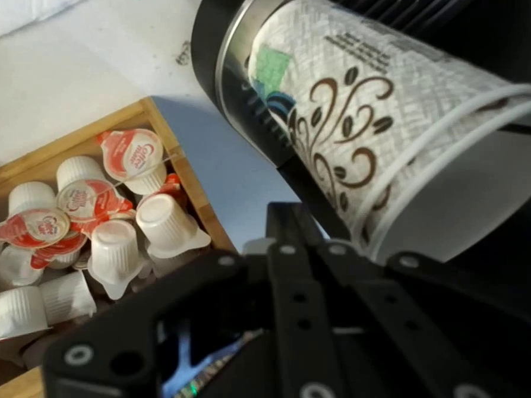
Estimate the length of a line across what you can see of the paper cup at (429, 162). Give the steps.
Actual span ≈ 12.7 cm
Opposite edges: (258, 92), (525, 202)
Span in the image = √((525 - 258)² + (202 - 92)²) = 289 px
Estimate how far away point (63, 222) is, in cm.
25.9
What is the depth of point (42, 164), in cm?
26.0
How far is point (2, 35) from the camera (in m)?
0.207
